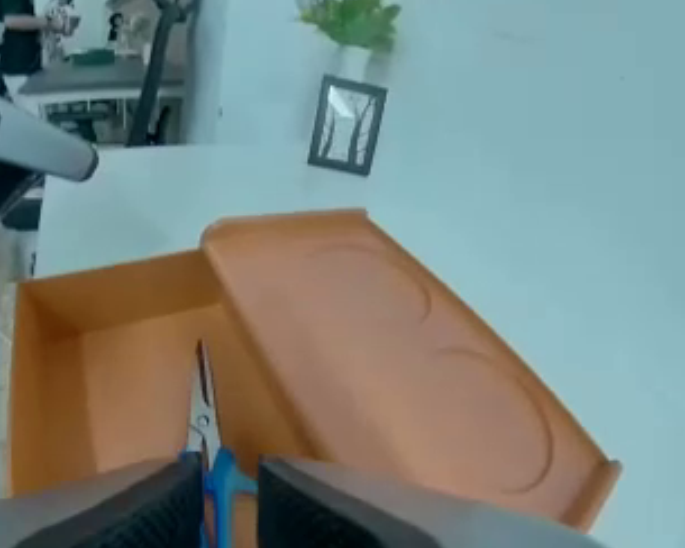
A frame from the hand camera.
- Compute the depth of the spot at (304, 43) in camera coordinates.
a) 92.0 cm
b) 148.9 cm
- a) 92.0 cm
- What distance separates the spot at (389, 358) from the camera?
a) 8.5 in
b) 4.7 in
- a) 8.5 in
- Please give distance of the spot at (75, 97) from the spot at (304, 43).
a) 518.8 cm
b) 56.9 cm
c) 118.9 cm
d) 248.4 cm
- c) 118.9 cm
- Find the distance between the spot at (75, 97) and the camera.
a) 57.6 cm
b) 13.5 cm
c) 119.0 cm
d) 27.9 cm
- c) 119.0 cm
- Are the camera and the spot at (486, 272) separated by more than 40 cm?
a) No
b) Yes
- b) Yes
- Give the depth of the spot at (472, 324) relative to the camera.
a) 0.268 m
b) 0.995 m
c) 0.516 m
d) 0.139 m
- a) 0.268 m
